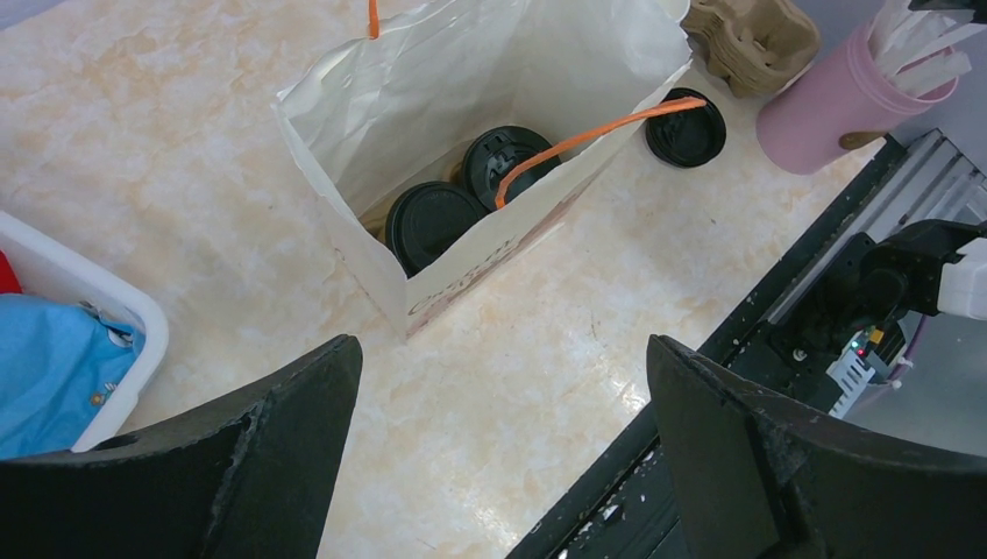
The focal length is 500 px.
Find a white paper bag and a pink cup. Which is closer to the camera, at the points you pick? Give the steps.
White paper bag: at (549, 66), depth: about 39.2 cm
Pink cup: at (837, 110), depth: about 51.7 cm
Depths: 39.2 < 51.7
Closer to the camera: white paper bag
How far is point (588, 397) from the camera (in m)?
0.504
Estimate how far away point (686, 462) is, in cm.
11.6
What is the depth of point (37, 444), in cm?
37.8
